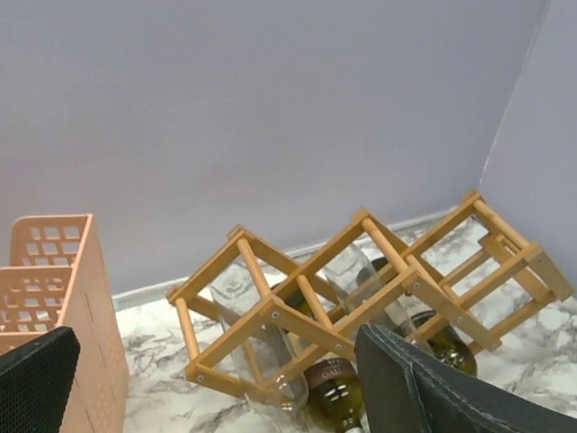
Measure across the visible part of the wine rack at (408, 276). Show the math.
True span ≈ 40.7 cm
Opposite edges: (180, 323), (545, 253)
Apparent span = √((545 − 180)² + (323 − 253)²) = 372 px
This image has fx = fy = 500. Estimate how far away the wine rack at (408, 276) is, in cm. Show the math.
Distance from the camera = focal length × true span / apparent span = 500 × 40.7 / 372 = 54.7 cm
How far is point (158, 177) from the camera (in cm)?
71.1
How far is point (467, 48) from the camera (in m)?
0.778
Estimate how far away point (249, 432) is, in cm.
63.0
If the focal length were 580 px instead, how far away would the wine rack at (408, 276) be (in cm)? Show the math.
Distance from the camera = focal length × true span / apparent span = 580 × 40.7 / 372 = 63.5 cm
